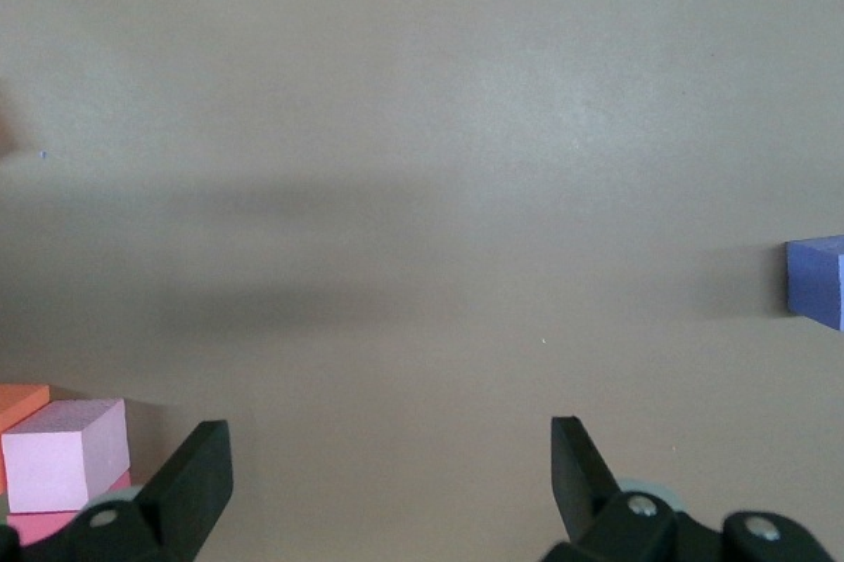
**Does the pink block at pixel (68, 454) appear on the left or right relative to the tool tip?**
left

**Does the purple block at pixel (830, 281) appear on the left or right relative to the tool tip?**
right

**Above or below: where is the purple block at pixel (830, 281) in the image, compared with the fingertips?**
above

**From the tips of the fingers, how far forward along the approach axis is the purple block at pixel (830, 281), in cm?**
23.4 centimeters

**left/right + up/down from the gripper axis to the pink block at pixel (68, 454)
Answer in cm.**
25.5 centimeters left / 13.7 centimeters down

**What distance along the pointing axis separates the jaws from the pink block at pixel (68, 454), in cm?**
22.6 centimeters

